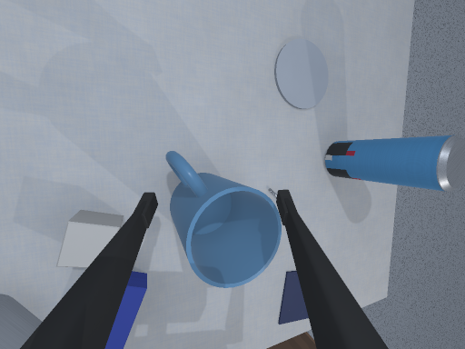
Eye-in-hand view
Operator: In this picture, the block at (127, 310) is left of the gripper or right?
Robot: left
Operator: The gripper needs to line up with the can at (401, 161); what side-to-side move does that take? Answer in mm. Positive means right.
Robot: 184
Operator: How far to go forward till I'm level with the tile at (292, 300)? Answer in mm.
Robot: 27
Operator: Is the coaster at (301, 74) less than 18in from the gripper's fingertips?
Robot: Yes
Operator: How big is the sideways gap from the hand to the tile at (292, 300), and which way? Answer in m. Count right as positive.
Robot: 0.102
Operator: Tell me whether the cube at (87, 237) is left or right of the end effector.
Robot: left
